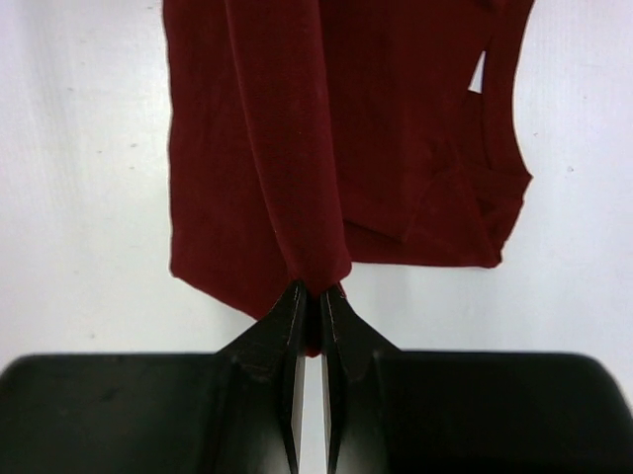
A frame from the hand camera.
What's the depth of the spot at x=144, y=329 in this frame? Measure in meters.
0.315

closer one? the spot at x=242, y=27 / the spot at x=180, y=285
spot at x=242, y=27

The spot at x=170, y=288 is less than 0.2 m from camera, true? (Y/N)
N.

distance from camera to the spot at x=150, y=337? Measure in meters.
0.316

Is the spot at x=149, y=41 less than 0.4 m from the camera? (Y/N)
Y.

In three-dimensional space, how far apart are the spot at x=150, y=337 and the spot at x=180, y=285? Measure in meters.
0.051

Camera-to-spot at x=434, y=137 range? Measure in meters.
0.290

